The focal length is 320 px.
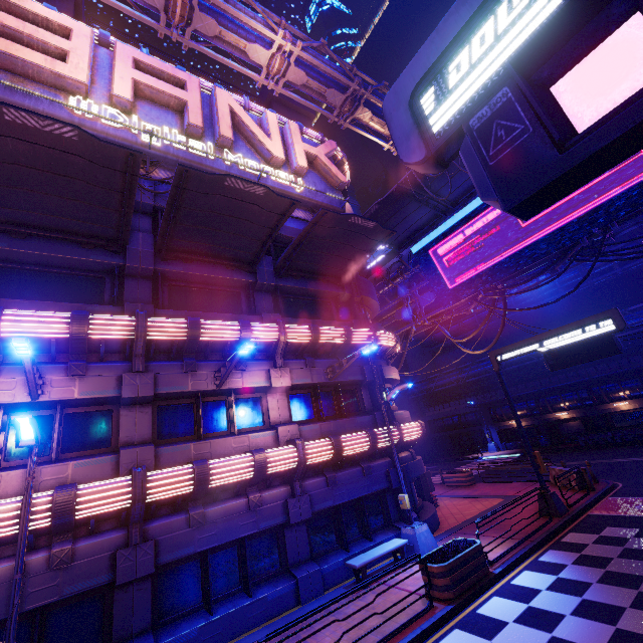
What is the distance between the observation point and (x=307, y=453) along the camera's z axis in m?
11.5

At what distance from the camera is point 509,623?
25.0 feet

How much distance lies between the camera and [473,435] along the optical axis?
41.5 meters

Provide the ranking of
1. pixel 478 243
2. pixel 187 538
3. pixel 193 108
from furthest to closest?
pixel 478 243
pixel 193 108
pixel 187 538

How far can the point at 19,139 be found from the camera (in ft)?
25.5

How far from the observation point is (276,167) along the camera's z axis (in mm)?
16500

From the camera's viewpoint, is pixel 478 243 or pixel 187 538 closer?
pixel 187 538

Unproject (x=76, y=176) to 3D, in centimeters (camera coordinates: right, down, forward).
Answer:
(-682, -405, 897)

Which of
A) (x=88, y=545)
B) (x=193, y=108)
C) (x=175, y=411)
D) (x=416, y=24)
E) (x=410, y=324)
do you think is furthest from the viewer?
(x=416, y=24)

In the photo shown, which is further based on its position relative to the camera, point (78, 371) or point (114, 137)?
point (114, 137)

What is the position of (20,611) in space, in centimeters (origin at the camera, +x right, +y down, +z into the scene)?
(-671, 646, 717)

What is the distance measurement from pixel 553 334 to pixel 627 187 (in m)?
6.33

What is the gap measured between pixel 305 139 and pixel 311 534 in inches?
794

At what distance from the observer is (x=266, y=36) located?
16406 mm

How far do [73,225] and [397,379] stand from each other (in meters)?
15.3

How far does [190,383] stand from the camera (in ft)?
36.3

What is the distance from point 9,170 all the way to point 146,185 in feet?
16.4

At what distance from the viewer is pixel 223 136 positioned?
14.4 metres

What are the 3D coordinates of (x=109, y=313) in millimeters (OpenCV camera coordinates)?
(-6976, -247, 10555)

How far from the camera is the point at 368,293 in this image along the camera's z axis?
18406mm

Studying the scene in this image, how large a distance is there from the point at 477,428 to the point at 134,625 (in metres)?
40.7

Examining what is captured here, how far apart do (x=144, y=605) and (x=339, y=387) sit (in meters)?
9.43

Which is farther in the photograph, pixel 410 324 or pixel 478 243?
pixel 410 324
